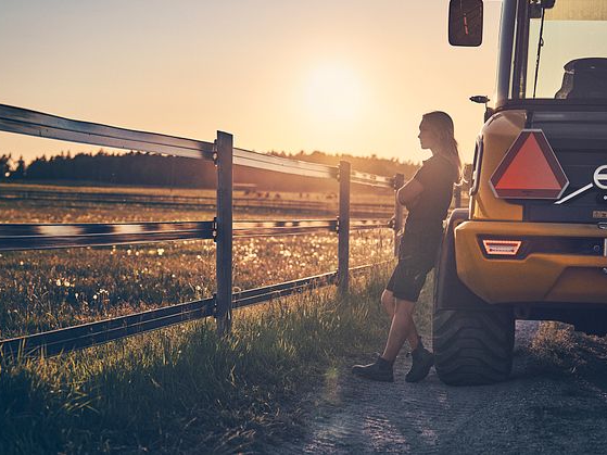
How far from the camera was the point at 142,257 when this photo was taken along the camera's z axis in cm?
1496

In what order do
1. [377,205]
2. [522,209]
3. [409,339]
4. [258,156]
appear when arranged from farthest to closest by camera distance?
1. [377,205]
2. [258,156]
3. [409,339]
4. [522,209]

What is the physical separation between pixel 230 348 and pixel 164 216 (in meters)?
29.4

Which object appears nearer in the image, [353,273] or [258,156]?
[258,156]

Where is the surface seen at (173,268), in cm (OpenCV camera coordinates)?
(-206, 65, 1255)

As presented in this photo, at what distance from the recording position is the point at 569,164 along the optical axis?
487 cm

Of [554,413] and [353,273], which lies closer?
[554,413]

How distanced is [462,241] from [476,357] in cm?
92

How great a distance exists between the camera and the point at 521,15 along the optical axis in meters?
5.72

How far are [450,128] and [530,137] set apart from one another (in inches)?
32.9

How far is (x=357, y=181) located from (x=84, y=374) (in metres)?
5.86

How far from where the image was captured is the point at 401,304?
222 inches

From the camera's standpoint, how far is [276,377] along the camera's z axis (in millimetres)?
5217

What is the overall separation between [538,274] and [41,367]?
2.89m

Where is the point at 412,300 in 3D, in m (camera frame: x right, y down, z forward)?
(0.77, 0.52, 5.59)

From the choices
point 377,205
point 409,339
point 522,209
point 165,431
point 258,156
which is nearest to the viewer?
point 165,431

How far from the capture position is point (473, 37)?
5250mm

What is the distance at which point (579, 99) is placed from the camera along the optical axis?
5.36m

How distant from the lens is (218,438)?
13.3 ft

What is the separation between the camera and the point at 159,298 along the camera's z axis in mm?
9249

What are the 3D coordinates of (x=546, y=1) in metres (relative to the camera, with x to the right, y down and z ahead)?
(1.79, -1.67, 5.78)

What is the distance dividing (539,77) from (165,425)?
3.54 m

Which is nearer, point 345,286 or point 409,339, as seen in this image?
point 409,339
